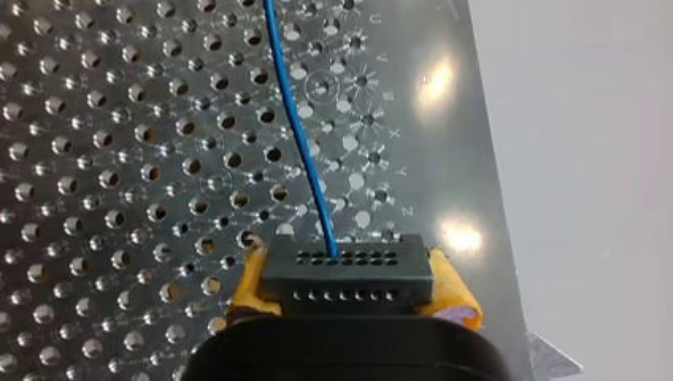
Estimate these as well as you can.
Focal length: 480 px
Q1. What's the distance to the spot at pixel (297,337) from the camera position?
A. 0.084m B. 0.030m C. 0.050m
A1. A.

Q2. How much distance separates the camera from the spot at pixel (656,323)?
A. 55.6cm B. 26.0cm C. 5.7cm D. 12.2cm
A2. B.

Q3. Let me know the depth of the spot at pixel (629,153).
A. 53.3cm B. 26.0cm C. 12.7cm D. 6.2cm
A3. B.

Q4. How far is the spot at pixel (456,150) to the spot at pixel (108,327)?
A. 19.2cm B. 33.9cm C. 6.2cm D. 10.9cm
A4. A.

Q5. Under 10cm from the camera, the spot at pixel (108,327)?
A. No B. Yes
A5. A.

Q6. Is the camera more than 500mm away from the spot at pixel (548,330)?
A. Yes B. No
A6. B.

